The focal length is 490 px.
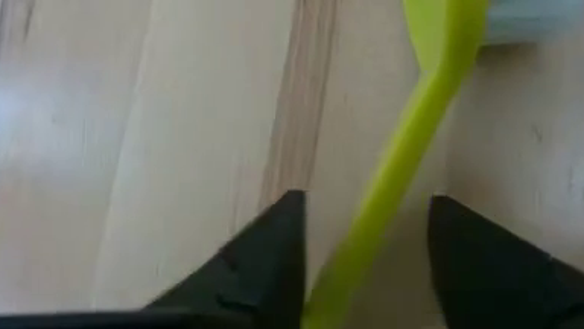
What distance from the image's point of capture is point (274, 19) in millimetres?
135

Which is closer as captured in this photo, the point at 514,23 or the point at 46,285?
the point at 514,23

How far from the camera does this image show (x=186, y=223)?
132 mm

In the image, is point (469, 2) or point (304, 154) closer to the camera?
point (469, 2)

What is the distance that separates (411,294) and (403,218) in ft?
0.055

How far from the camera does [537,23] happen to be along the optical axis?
9.5 centimetres

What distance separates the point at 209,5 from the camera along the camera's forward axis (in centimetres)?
14.1

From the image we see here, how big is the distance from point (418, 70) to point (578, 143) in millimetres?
39

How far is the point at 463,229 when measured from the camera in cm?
8.6

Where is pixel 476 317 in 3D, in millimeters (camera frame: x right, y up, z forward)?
(30, -25, 80)

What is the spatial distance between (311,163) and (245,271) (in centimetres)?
5.7

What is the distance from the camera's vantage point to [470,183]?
11.0cm

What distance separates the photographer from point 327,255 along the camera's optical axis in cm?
11.6

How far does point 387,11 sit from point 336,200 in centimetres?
5.0

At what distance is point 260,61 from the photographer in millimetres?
135

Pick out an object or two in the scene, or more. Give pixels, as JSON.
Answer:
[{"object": "yellow-green brush", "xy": [438, 20]}]

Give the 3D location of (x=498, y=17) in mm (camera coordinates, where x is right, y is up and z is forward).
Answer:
(42, 30, 96)

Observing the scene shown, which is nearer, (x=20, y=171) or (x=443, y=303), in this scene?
(x=443, y=303)
